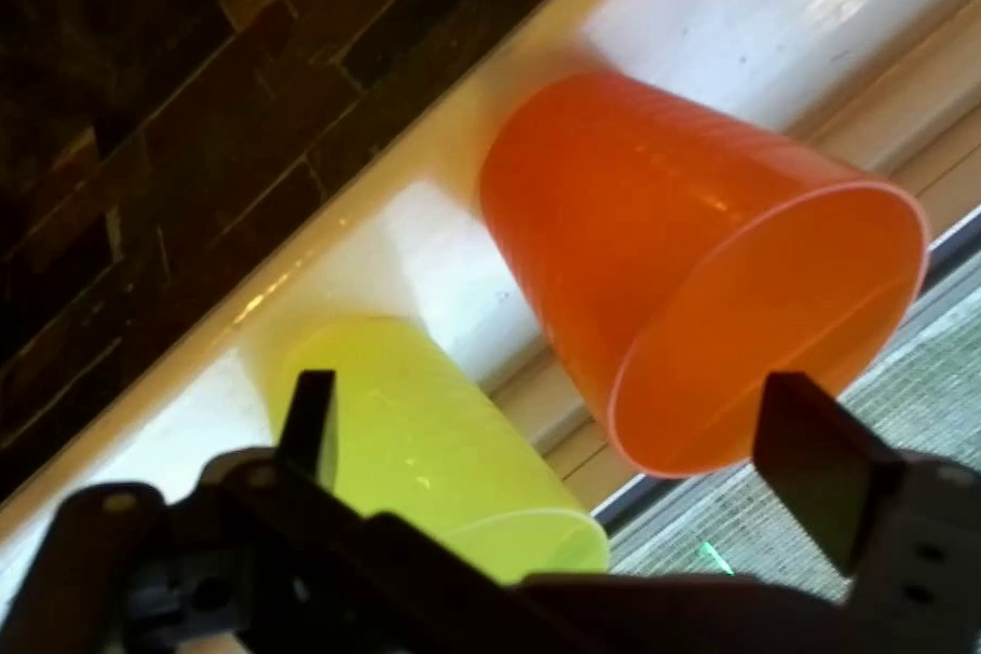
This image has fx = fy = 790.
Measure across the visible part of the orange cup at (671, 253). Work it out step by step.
Physical span ≈ 6.5 cm
Endpoints: (550, 342), (813, 151)
Span in the image = √((813 − 550)² + (342 − 151)²) = 325 px
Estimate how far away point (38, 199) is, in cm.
43.8
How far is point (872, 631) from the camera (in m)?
0.08
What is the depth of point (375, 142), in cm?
26.1
